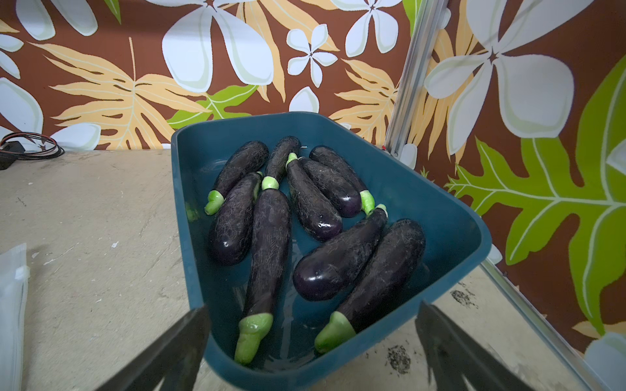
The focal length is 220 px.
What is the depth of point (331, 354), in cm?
11.1
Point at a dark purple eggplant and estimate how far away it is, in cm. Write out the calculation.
Pixel: (329, 267)
Endpoints: (333, 238), (358, 273)
Span in pixels = sqrt((358 - 333)^2 + (273 - 238)^2) = 43 px
Real span: about 3.9 cm
Depth = focal length * real span / span in pixels = 220 * 3.9 / 43 = 20.0 cm
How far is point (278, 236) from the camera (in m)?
0.22
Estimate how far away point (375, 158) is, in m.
0.30
